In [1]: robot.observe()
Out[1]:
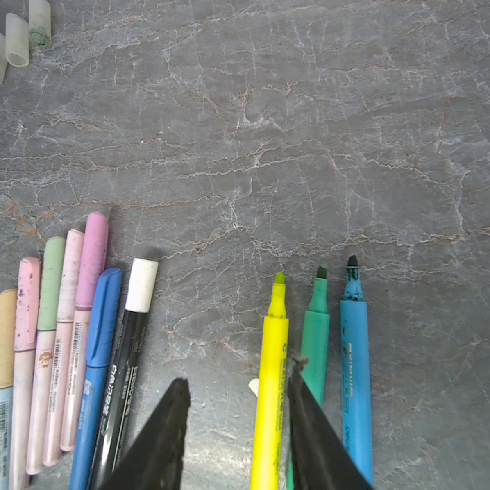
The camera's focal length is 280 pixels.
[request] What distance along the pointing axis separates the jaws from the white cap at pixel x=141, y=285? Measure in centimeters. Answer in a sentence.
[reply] Projected onto the approach axis, the distance from the fingertips to the white cap at pixel x=141, y=285 comes to 8.4 cm.
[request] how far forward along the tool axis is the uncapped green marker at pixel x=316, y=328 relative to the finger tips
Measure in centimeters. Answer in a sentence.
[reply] Along the tool axis, the uncapped green marker at pixel x=316, y=328 sits beyond the tool tip by 6.0 cm.
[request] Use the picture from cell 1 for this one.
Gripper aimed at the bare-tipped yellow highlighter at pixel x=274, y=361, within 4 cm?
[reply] No.
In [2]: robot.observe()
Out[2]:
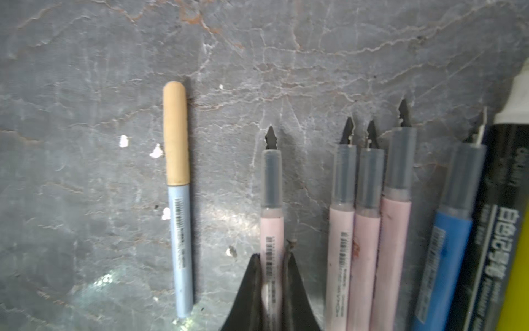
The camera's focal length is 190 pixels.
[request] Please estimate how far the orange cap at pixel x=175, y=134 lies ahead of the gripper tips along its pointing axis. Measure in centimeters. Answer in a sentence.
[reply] The orange cap at pixel x=175, y=134 lies ahead of the gripper tips, along the gripper axis, by 4.5 cm.
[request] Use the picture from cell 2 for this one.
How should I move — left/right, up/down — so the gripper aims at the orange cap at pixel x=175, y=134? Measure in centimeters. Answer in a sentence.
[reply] Getting the TCP in line with the orange cap at pixel x=175, y=134 takes 5.5 cm left and 4.9 cm up.
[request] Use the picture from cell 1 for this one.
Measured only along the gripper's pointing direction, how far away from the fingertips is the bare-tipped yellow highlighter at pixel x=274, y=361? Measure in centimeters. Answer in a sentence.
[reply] Ignoring sideways offset, the bare-tipped yellow highlighter at pixel x=274, y=361 is ahead of the fingertips along the gripper's axis by 5.1 cm.
